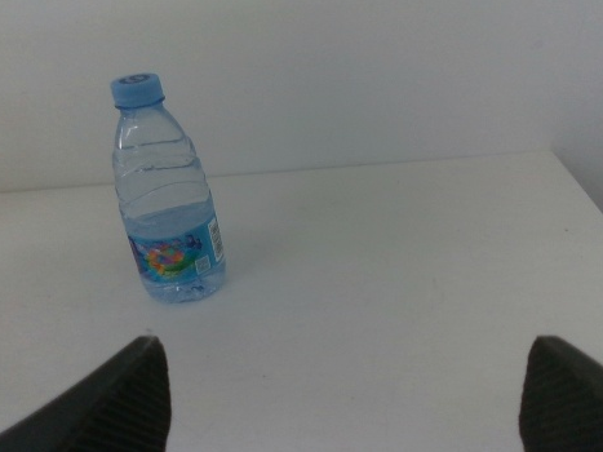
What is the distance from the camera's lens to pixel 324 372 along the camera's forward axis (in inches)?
14.52

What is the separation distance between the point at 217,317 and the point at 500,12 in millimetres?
393

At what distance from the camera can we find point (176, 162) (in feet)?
1.336

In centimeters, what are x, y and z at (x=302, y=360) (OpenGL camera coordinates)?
(0.1, -8.8, -38.0)

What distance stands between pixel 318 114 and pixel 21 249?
32.1cm

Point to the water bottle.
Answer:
[167, 191]

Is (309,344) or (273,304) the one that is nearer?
(309,344)

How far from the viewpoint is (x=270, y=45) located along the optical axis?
0.591 meters

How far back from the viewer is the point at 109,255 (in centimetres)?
52.7

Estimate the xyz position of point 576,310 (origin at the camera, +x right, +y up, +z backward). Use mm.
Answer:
(188, -58, -397)

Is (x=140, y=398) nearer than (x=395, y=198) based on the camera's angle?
Yes

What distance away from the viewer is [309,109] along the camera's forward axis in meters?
0.624

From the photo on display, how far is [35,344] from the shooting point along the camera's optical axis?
16.71 inches

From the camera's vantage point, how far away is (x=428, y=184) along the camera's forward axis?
23.25 inches

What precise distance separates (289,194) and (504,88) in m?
0.246

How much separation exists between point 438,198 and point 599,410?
48.6cm

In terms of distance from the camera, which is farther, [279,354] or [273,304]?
[273,304]

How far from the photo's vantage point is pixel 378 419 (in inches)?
13.08
